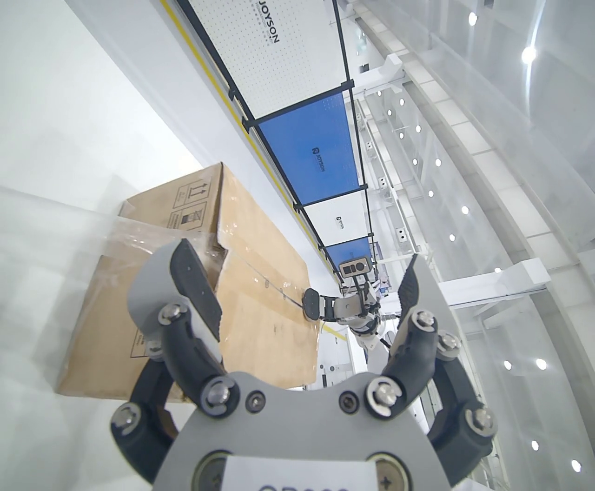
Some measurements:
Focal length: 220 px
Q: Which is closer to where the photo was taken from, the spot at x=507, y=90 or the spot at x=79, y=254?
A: The spot at x=79, y=254
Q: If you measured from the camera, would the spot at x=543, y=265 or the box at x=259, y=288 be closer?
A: The box at x=259, y=288
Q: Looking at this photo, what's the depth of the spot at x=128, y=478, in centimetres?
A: 22.0 centimeters
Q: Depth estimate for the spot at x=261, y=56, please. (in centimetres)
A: 185.2 centimeters
